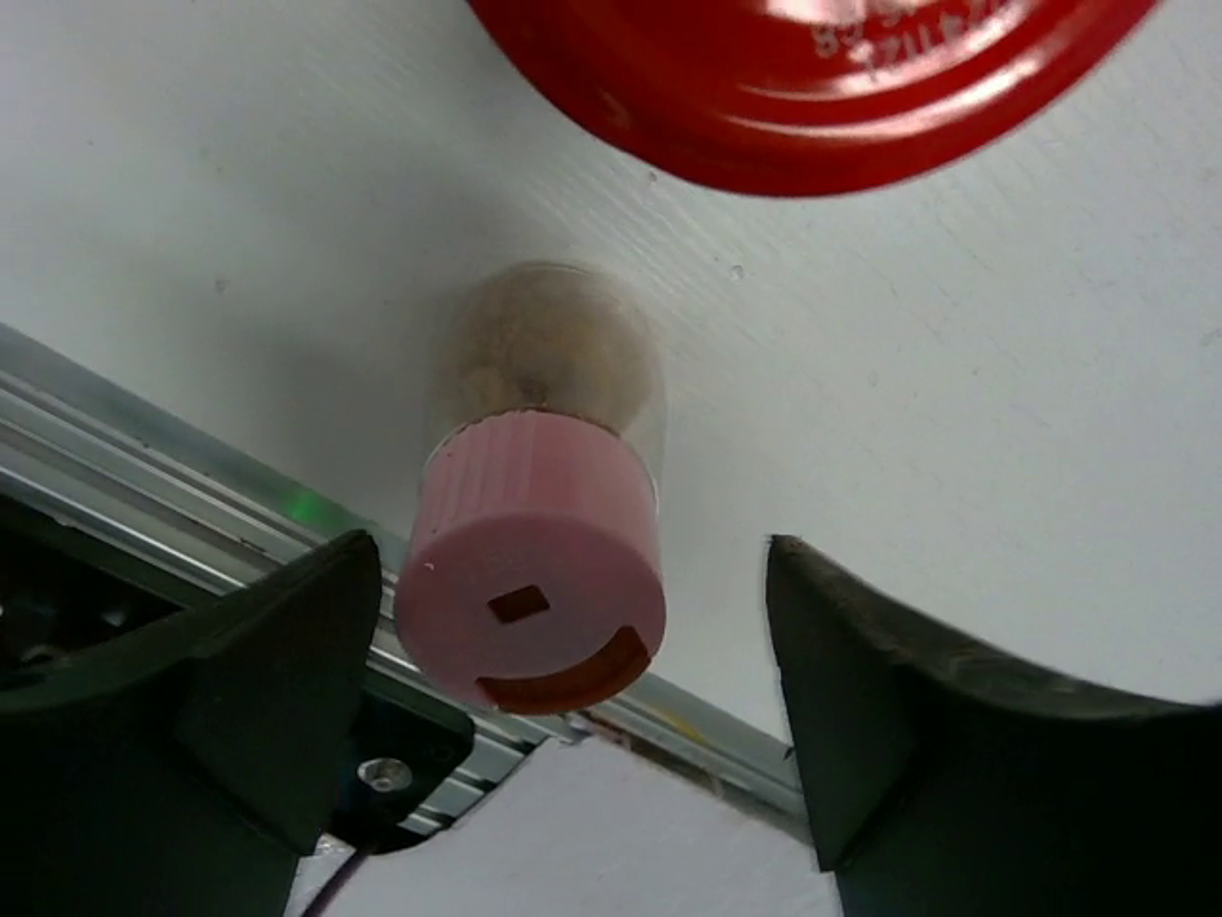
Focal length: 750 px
Measure the width of the pink-capped bottle @ (x=531, y=591) from the image. In cm, please. Around 4.4 cm.
closest to cam between the pink-capped bottle @ (x=531, y=591) and the red-lidded jar @ (x=821, y=77)? The red-lidded jar.
What distance separates the pink-capped bottle @ (x=531, y=591) from the red-lidded jar @ (x=821, y=77)? In cm, please. Around 8.8 cm.
